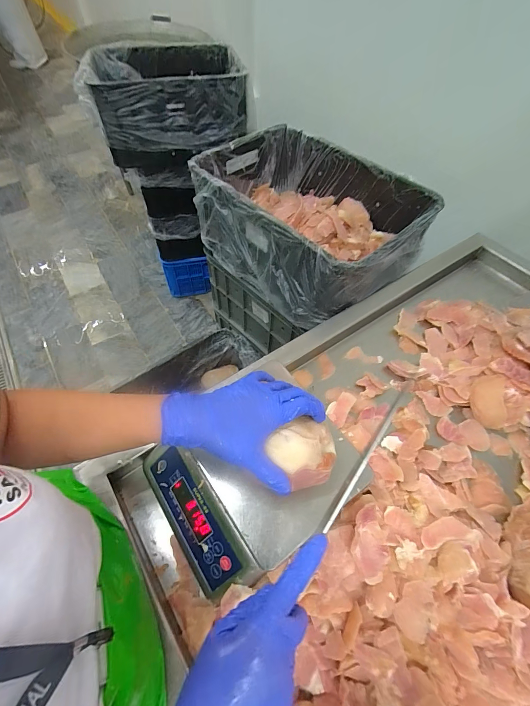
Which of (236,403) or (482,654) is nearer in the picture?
(236,403)

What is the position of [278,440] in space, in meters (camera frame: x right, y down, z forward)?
(0.014, 0.095, 0.343)

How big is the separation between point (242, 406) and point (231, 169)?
76.1 cm

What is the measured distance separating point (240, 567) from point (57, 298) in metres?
1.95

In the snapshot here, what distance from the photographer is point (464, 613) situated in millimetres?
383

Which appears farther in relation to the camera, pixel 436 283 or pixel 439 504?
pixel 436 283

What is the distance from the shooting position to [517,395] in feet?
1.88

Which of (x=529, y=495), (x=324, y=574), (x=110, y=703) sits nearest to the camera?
(x=110, y=703)

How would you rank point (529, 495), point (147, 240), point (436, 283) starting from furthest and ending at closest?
point (147, 240), point (436, 283), point (529, 495)

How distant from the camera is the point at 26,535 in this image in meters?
0.21

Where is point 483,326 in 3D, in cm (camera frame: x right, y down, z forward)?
(46.3, -5.6, 67.5)

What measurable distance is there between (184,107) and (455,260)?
99.3cm

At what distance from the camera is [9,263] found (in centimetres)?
202.5

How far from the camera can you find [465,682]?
0.36 meters

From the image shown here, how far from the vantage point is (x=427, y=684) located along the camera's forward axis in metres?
0.34

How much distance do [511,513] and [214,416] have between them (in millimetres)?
498

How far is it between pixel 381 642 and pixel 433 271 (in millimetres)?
689

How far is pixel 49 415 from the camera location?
321 mm

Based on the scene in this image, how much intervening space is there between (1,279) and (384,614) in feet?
8.08

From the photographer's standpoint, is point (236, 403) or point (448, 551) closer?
point (236, 403)

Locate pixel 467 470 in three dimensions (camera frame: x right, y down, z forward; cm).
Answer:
(33.4, 19.4, 52.3)

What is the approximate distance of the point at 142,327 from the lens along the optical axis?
5.550 feet

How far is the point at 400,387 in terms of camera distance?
0.62 meters
